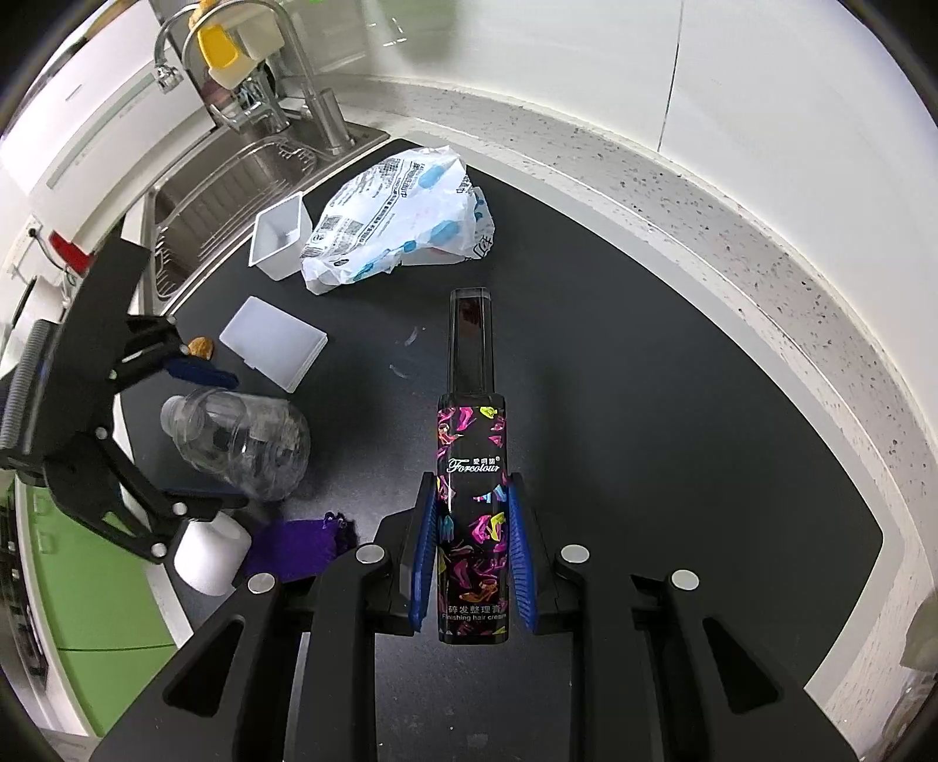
What's nearer the camera in this picture, the steel sink or the black hair cream tube?
Answer:
The black hair cream tube
For my lab report, what is the width of the black hair cream tube?
Answer:
0.9 inches
Let me check the distance from the black hair cream tube at (472, 446) to the steel sink at (234, 182).
Answer:
28.6 inches
